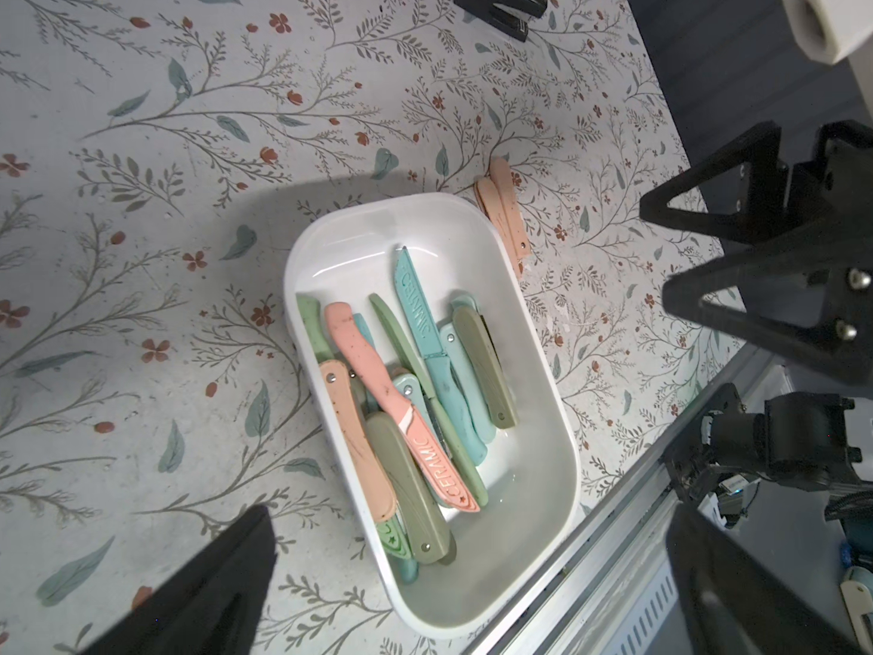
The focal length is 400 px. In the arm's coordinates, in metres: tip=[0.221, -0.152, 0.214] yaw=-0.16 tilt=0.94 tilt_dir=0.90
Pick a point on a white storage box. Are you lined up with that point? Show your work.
White storage box: pixel (340, 265)
Where the gripper would land if lowered straight down: (294, 468)
Offset right in the image ≈ 0.015 m
Offset up in the image ≈ 0.131 m
Image right, in the arm's axes = (cos(yaw), sin(yaw)) = (cos(-0.16), sin(-0.16)) = (0.987, -0.159)
Image up, in the arm's axes = (-sin(yaw), cos(yaw)) = (0.159, 0.987)
Move = offset right × image right + offset up × image up = 0.015 × (0.987, -0.159) + 0.131 × (0.159, 0.987) = (0.036, 0.127) m
Target = tip + move = (0.221, -0.152) + (0.036, 0.127) = (0.257, -0.025) m
Distance to move = √(0.036² + 0.127²) = 0.132 m
Lined up (within 0.02 m)? 0.132 ≥ 0.02, so no
